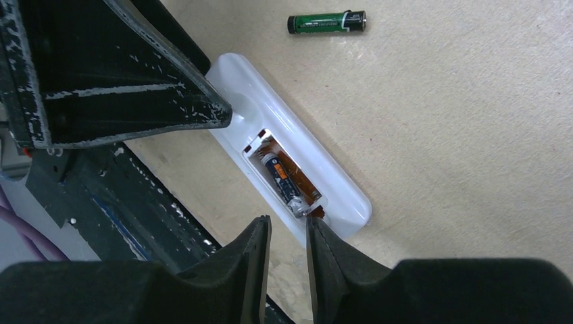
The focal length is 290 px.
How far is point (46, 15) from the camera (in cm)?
9.9
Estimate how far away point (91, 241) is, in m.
0.278
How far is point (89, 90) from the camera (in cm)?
11.8
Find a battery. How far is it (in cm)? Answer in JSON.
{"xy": [346, 21], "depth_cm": 15.2}
